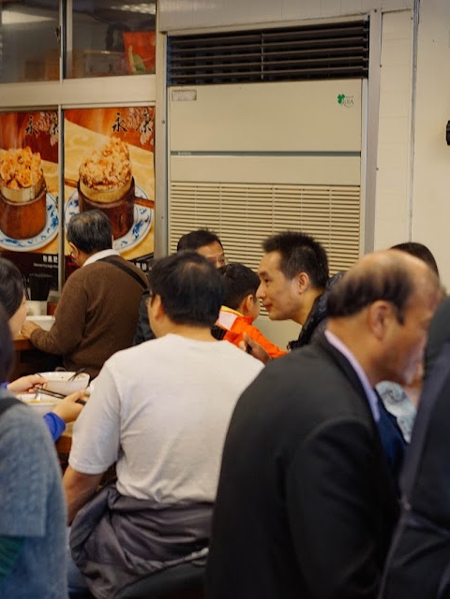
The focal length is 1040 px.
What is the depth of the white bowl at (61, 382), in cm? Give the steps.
Opposite edges: (39, 375), (89, 377)
True size ≈ 19.1 cm
Apparent size = √((89 - 39)² + (377 - 375)²) = 50 px
Depth = focal length × true size / apparent size = 1040 × 19.1 / 50 = 397.3 cm
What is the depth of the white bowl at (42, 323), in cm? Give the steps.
Opposite edges: (26, 320), (54, 321)
True size ≈ 16.4 cm
Apparent size = √((54 - 26)² + (321 - 320)²) = 28 px
Depth = focal length × true size / apparent size = 1040 × 16.4 / 28 = 609.1 cm
